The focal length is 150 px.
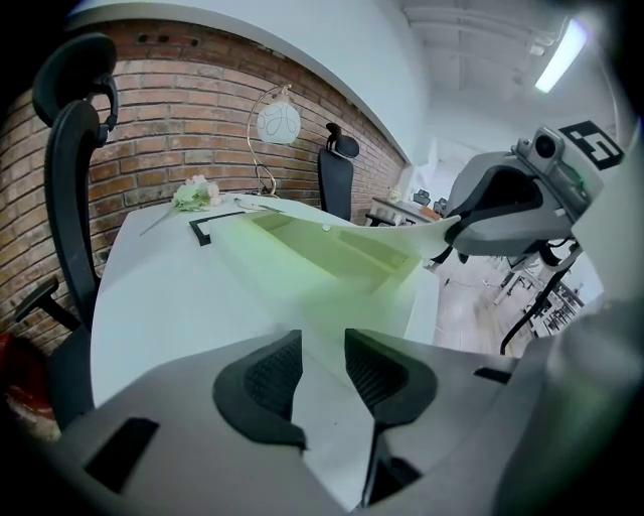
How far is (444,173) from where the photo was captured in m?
3.243

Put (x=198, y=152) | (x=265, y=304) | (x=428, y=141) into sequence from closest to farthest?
(x=265, y=304)
(x=198, y=152)
(x=428, y=141)

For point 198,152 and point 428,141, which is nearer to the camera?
point 198,152

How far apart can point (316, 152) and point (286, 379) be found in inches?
42.70

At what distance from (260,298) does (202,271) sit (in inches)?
4.58

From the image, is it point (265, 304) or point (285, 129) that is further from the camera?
point (285, 129)

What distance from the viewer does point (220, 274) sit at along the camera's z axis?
0.665 feet

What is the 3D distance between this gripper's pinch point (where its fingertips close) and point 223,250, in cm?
20.9

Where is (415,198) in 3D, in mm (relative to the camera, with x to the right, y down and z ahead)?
(2581, -1696, 3793)

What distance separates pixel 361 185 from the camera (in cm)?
150.4

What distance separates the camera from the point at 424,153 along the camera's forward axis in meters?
2.081

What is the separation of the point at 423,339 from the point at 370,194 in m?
1.892

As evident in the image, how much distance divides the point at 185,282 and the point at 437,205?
4.677 meters

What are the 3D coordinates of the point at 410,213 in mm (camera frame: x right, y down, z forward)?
(852, -442, 1364)

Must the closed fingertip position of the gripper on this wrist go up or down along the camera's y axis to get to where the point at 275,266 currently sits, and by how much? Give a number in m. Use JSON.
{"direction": "up", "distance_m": 0.043}

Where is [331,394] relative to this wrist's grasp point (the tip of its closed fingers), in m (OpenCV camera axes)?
(-0.002, 0.072, 0.001)

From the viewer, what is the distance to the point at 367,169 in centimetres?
144.4

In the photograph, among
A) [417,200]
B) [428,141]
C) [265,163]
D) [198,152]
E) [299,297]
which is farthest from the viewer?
[417,200]

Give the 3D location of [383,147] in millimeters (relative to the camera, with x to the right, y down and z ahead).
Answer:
(681, -1265, 1456)

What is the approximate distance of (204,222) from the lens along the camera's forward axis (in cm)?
30.4

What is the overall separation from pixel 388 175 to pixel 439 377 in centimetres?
247.1

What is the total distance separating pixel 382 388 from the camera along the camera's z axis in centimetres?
6.8

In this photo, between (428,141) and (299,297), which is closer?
(299,297)

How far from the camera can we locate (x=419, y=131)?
5.729ft

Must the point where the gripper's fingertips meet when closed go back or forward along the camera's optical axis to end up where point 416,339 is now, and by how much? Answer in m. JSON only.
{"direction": "forward", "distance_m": 0.062}

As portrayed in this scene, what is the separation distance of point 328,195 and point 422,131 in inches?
103.86

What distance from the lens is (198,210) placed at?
37.3 centimetres
